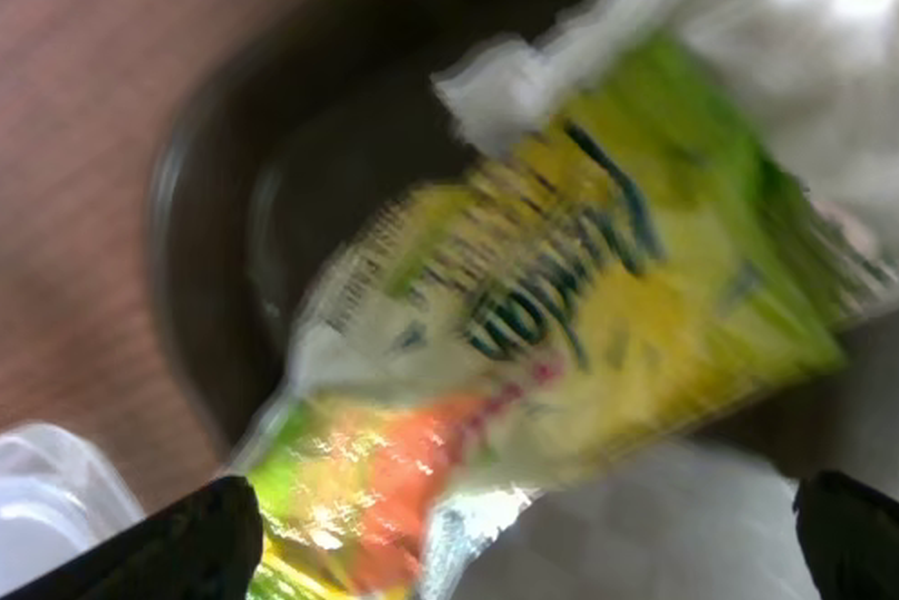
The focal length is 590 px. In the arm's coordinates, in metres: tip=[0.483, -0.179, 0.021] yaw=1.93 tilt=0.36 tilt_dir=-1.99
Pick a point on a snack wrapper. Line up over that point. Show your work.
Snack wrapper: at (589, 292)
Spot straight below the gripper: (525, 491)
Gap right in the picture ~ 0.010 m
Gap up in the picture ~ 0.036 m
Picture right, in the arm's axes = (cos(yaw), sin(yaw)) = (cos(1.93), sin(1.93)) = (-0.352, 0.936)
Picture up, in the arm's axes = (-sin(yaw), cos(yaw)) = (-0.936, -0.352)
Move = gap right * picture right + gap up * picture up = 0.010 * (-0.352, 0.936) + 0.036 * (-0.936, -0.352) = (-0.037, -0.003) m
New position = tip + move = (0.483, -0.179) + (-0.037, -0.003) = (0.446, -0.182) m
Distance to move = sqrt((-0.037)**2 + (-0.003)**2) = 0.037 m
Lined up already (within 0.02 m)? 0.037 >= 0.02, so no
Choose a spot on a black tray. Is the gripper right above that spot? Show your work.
Black tray: at (312, 131)
Spot straight below the gripper: (525, 491)
Gap right in the picture ~ -0.051 m
Gap up in the picture ~ 0.061 m
Picture right, in the arm's axes = (cos(yaw), sin(yaw)) = (cos(1.93), sin(1.93)) = (-0.352, 0.936)
Picture up, in the arm's axes = (-sin(yaw), cos(yaw)) = (-0.936, -0.352)
Move = gap right * picture right + gap up * picture up = -0.051 * (-0.352, 0.936) + 0.061 * (-0.936, -0.352) = (-0.039, -0.069) m
New position = tip + move = (0.483, -0.179) + (-0.039, -0.069) = (0.444, -0.248) m
Distance to move = sqrt((-0.039)**2 + (-0.069)**2) = 0.079 m
Lined up (within 0.02 m)? 0.079 >= 0.02, so no
